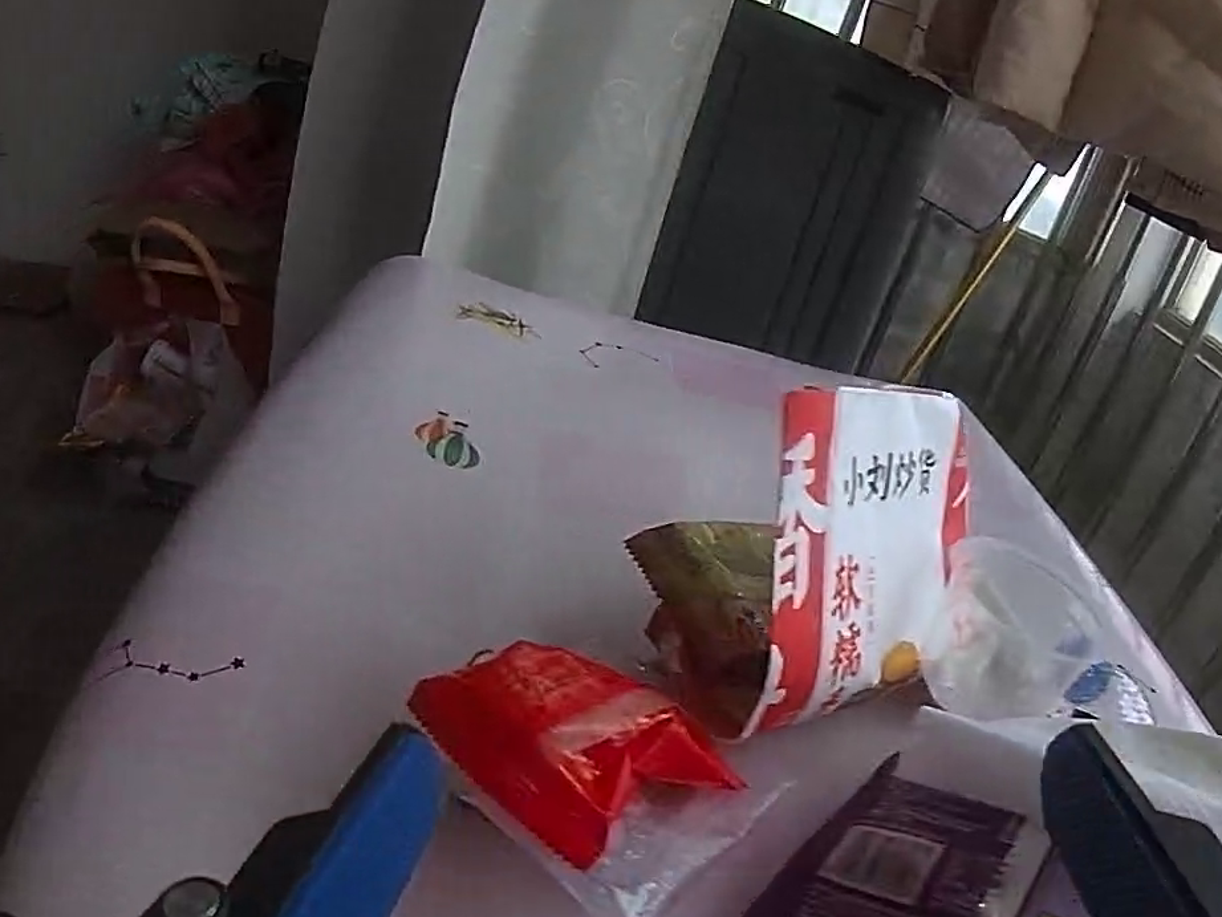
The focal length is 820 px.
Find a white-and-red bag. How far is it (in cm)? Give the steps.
Location: (873, 463)
Endpoints: (847, 698), (884, 387)
Size in pixels = sqrt((884 - 847)**2 + (698 - 387)**2) = 313 px
Real size ~ 11.1 cm
Depth = focal length * real size / size in pixels = 820 * 11.1 / 313 = 29.1 cm
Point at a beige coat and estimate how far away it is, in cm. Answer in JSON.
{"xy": [1101, 20], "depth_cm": 74.0}
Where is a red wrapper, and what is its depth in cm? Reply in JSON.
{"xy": [542, 727], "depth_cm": 21.2}
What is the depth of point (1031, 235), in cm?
164.7
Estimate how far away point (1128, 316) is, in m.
1.420
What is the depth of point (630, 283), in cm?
99.0
